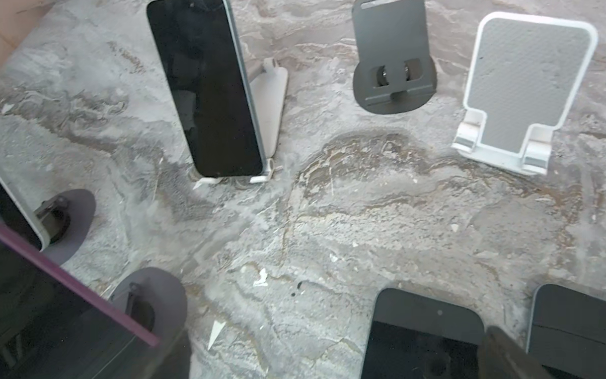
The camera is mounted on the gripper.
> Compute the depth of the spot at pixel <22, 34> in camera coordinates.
Roughly 67.8 cm from the viewpoint.
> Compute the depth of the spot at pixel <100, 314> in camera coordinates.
Roughly 21.8 cm from the viewpoint.
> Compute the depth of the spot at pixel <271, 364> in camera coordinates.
Roughly 25.5 cm from the viewpoint.
